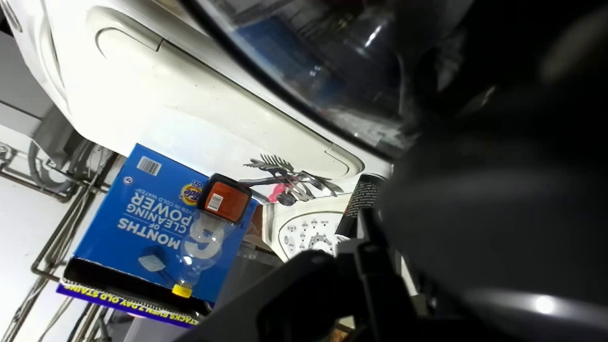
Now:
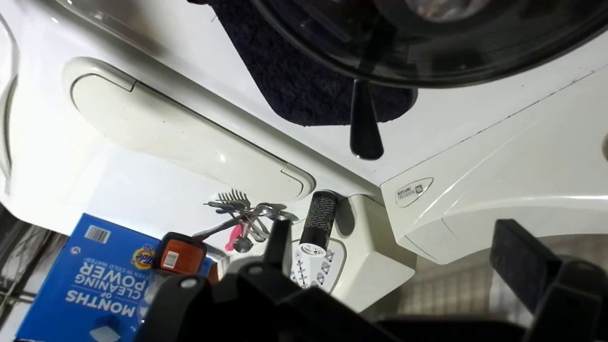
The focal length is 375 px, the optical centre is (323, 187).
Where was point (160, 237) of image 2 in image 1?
[208, 175]
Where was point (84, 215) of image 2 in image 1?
[137, 145]
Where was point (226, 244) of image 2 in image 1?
[270, 195]
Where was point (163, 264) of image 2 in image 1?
[207, 206]
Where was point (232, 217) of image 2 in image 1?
[273, 176]
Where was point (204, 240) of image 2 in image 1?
[249, 187]
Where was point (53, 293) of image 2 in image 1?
[107, 220]
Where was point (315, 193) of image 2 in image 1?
[362, 175]
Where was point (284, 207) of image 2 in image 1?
[328, 179]
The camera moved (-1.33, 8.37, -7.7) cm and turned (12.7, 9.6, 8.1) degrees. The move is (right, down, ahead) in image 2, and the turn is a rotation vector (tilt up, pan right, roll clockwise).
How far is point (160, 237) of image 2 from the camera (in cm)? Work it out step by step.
Match in image 1: (208, 175)
Lens distortion: small
Corrected for the turn = (208, 175) rotated by (-12.7, -9.6, -8.1) degrees = (137, 284)
Parallax in y = 284 - 237 = 47 px
Pixels from centre = 284 - 187 = 97 px
Depth = (focal length * move down - pixels from centre * move ahead) / parallax = (375 * 8.37 - 97 * (-7.7)) / 47 = (3138.75 - (-746.9)) / 47 = 3885.65 / 47 = 82.7 cm
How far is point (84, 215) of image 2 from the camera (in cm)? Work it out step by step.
Match in image 1: (137, 145)
Lens distortion: small
Corrected for the turn = (137, 145) rotated by (-12.7, -9.6, -8.1) degrees = (50, 263)
Parallax in y = 263 - 215 = 48 px
Pixels from centre = 263 - 187 = 76 px
Depth = (focal length * move down - pixels from centre * move ahead) / parallax = (375 * 8.37 - 76 * (-7.7)) / 48 = (3138.75 - (-585.2)) / 48 = 3723.95 / 48 = 77.6 cm
